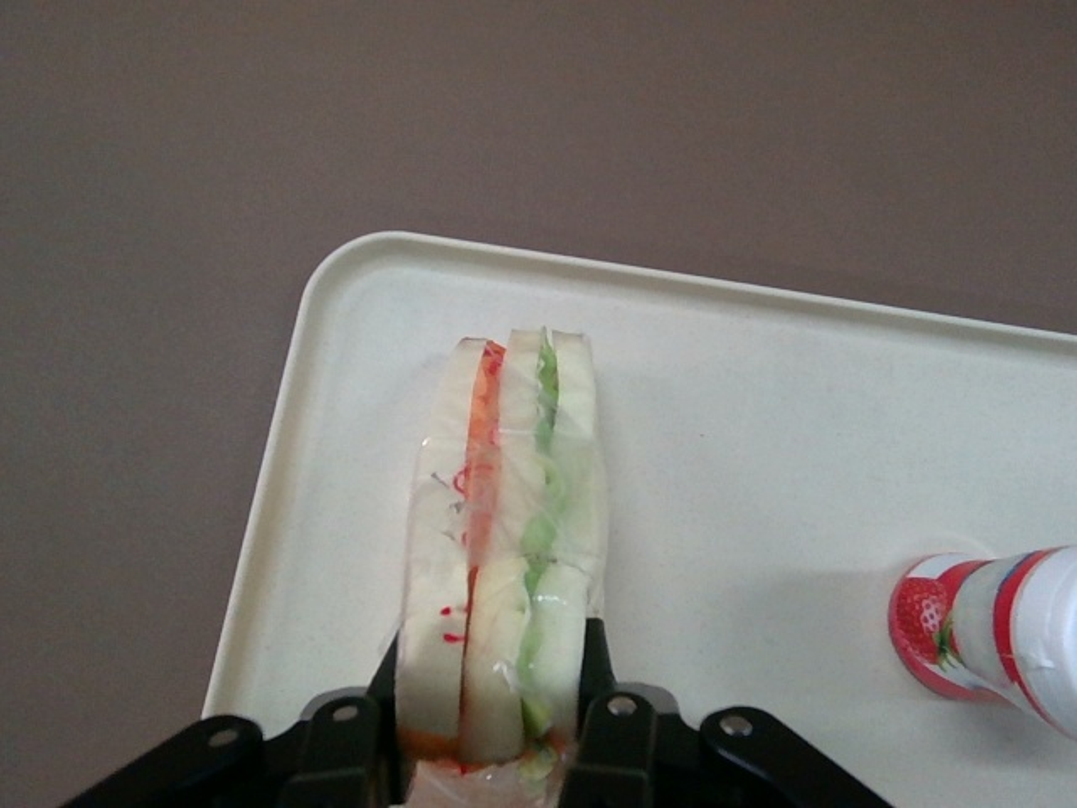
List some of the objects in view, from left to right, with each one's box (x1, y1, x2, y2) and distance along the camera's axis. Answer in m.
1. white tray: [205, 234, 1077, 806], 0.247 m
2. strawberry yogurt bottle: [889, 545, 1077, 739], 0.194 m

